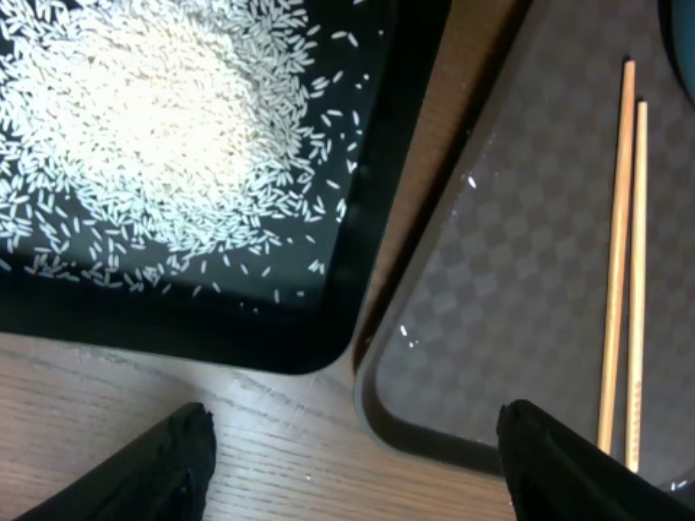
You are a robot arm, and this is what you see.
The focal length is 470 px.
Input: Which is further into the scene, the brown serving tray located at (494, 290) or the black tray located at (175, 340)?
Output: the brown serving tray
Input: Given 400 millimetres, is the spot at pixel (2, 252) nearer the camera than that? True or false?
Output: true
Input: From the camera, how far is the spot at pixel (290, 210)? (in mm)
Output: roughly 226 millimetres
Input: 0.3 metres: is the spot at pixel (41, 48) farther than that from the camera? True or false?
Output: false
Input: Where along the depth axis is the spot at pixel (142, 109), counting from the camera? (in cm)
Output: roughly 20 centimetres
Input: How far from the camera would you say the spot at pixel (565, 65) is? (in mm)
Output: roughly 229 millimetres
